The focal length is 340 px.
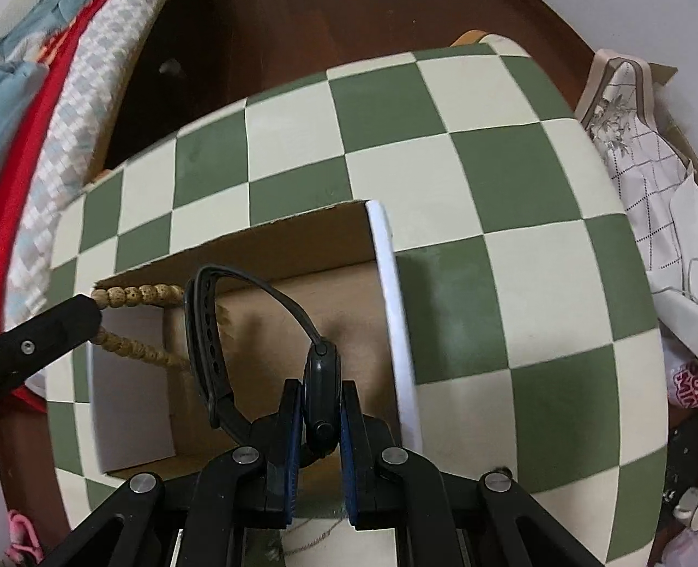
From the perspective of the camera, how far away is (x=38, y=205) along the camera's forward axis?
0.330 meters

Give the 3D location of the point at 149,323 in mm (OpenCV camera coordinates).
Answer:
(-142, 27, 209)

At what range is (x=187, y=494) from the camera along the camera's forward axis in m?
0.062

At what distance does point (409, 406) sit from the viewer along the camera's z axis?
0.369ft

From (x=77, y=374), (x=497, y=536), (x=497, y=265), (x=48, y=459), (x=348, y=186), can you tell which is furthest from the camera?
(x=48, y=459)

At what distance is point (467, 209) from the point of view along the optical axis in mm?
199

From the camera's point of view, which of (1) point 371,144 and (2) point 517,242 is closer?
(2) point 517,242

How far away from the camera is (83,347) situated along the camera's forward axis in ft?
0.816

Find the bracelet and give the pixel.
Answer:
(137, 295)

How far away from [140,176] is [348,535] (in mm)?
354

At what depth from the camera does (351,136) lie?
0.230 meters

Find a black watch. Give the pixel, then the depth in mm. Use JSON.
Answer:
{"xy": [321, 391], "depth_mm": 100}

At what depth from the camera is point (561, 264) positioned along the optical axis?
178 millimetres

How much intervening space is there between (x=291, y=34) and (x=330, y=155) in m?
1.074

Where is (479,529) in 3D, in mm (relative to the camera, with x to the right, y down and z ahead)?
(33, 58, 60)

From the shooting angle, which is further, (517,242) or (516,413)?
(517,242)

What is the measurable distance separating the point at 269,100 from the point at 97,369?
0.249 m

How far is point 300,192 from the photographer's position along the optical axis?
0.228 metres

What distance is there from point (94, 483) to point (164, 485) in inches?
11.31
